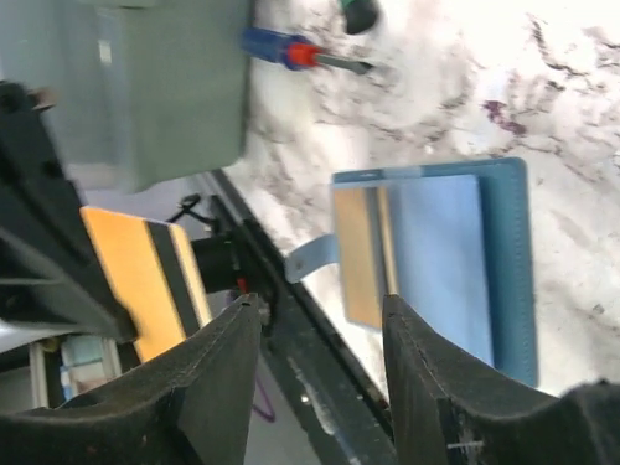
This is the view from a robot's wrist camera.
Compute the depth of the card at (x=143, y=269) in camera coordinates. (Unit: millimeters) The card at (x=143, y=269) sits 183 mm from the camera.
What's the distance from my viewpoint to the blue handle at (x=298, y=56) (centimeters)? Along the camera's viewing axis, the blue handle at (x=298, y=56) is 32.0 cm out.
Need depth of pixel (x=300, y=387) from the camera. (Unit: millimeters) The depth of pixel (x=300, y=387) is 466 mm.
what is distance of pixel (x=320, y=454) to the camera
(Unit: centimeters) Along the camera's viewing axis, pixel (x=320, y=454) is 44.9 cm out.
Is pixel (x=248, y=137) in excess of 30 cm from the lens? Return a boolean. True
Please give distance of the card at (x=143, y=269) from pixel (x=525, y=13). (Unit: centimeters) The vector from the card at (x=143, y=269) to pixel (x=525, y=13) has a length of 17.5 cm.
